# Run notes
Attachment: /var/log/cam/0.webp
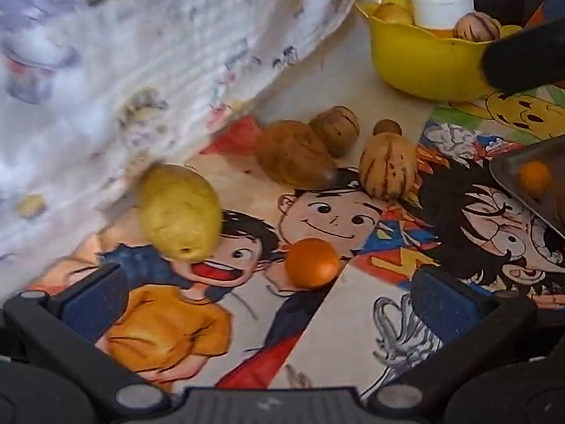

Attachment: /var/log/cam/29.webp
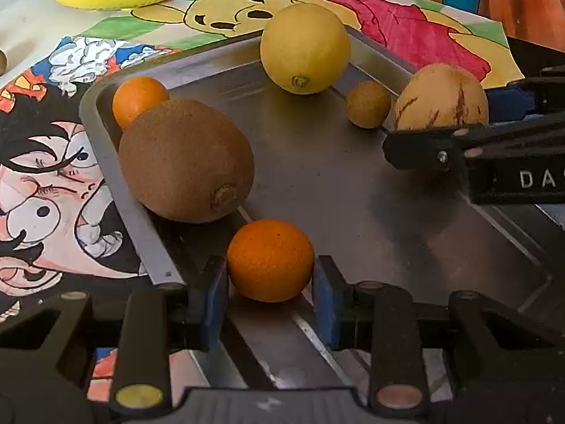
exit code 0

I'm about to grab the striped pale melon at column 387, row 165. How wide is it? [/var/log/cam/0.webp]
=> approx. 4.7 cm
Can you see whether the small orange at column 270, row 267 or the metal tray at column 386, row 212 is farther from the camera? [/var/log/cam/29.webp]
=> the metal tray
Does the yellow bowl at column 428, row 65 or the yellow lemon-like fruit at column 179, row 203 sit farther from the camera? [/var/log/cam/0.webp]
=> the yellow bowl
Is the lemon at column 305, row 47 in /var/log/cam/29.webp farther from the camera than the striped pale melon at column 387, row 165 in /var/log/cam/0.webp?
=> no
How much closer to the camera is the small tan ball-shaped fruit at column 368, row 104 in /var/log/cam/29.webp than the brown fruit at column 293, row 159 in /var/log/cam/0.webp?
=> 9.6 cm
